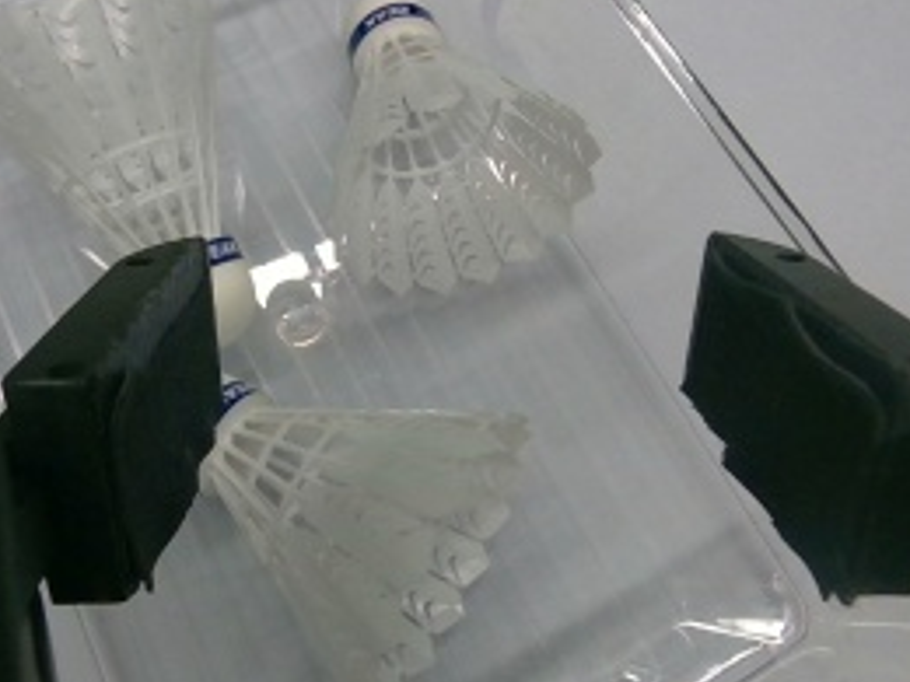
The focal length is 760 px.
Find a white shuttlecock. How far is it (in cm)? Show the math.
Pixel: (362, 494)
Edges: (339, 676), (369, 415)
Apparent span = sqrt((369 - 339)^2 + (676 - 415)^2) = 263 px
Real span: about 4.6 cm
Distance from the camera = focal length * real span / apparent span = 760 * 4.6 / 263 = 13.3 cm
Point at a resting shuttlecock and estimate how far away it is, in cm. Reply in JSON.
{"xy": [85, 75], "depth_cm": 15.9}
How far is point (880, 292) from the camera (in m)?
0.21
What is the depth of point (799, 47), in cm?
24.0
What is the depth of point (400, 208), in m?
0.20
